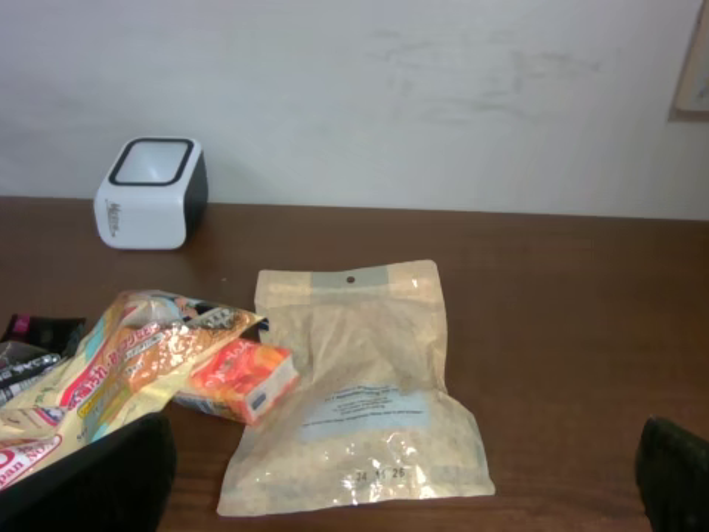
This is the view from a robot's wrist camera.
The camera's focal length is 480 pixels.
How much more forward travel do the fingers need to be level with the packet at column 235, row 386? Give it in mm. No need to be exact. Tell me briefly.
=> 164 mm in the pointing direction.
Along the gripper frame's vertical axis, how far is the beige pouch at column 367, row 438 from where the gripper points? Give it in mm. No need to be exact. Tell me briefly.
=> Go 126 mm down.
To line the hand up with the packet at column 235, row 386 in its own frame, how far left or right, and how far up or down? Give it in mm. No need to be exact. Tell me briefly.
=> Shift 104 mm to the left and 119 mm down.
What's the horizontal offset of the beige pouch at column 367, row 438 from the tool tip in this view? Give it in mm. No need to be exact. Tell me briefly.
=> I'd say 21 mm to the left.
